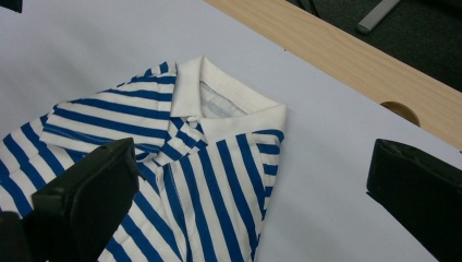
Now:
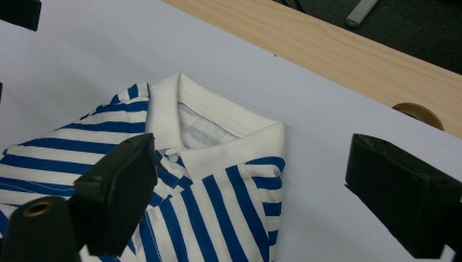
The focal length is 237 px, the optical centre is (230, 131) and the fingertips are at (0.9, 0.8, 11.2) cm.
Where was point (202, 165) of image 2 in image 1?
[216, 131]
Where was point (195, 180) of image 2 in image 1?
[210, 143]
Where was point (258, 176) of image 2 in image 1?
[262, 143]
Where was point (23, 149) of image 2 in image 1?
[71, 105]
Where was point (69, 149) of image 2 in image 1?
[108, 108]
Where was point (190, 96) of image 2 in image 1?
[210, 77]
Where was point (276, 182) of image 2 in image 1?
[275, 148]
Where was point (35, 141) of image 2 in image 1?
[80, 100]
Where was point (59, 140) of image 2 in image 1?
[100, 101]
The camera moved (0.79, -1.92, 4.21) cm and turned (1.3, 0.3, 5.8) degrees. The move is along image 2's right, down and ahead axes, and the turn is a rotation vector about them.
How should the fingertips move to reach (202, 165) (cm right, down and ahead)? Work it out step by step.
In image 1: (216, 131)
Lens distortion: small
Corrected for the turn = (216, 131) rotated by (-1.3, -0.3, -5.8) degrees = (215, 138)
Shift in y = 138 - 165 = -27 px
Pixels from centre = 138 - 131 = 7 px
Depth = (focal length * move down - pixels from centre * move ahead) / shift = (237 * (-1.92) - 7 * 4.21) / (-27) = (-455.04 - 29.47) / (-27) = -484.51 / (-27) = 17.9 cm
Right of the camera = (x - centre x) * depth / focal length = (202 - 230) * 17.9 / 237 = -2.1 cm
Down from the camera = (y - centre y) * depth / focal length = (165 - 131) * 17.9 / 237 = 2.6 cm
Offset = (right, down, depth) - fingertips = (-2.1, 2.6, 17.9) - (0.9, 0.8, 11.2) = (-3.0, 1.8, 6.7) cm
Would closing now pinch that exact spot? no
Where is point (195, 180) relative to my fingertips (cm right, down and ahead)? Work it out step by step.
In image 1: (210, 143)
Lens distortion: small
Corrected for the turn = (210, 143) rotated by (-1.3, -0.3, -5.8) degrees = (210, 150)
Shift in y = 150 - 180 = -30 px
Pixels from centre = 150 - 131 = 19 px
Depth = (focal length * move down - pixels from centre * move ahead) / shift = (237 * (-1.92) - 19 * 4.21) / (-30) = (-455.04 - 79.99) / (-30) = -535.03 / (-30) = 17.8 cm
Right of the camera = (x - centre x) * depth / focal length = (195 - 230) * 17.8 / 237 = -2.6 cm
Down from the camera = (y - centre y) * depth / focal length = (180 - 131) * 17.8 / 237 = 3.7 cm
Offset = (right, down, depth) - fingertips = (-2.6, 3.7, 17.8) - (0.9, 0.8, 11.2) = (-3.5, 2.9, 6.6) cm
Would closing now pinch that exact spot? no
